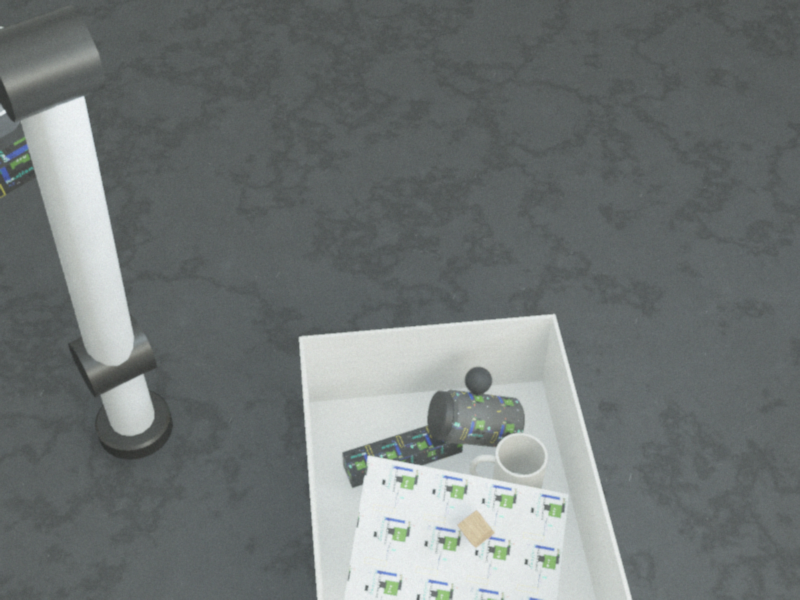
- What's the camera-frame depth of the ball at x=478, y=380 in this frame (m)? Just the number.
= 1.68
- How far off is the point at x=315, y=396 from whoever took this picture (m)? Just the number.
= 1.82
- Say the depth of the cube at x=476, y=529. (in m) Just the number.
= 1.52
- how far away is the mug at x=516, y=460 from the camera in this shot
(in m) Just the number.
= 1.71
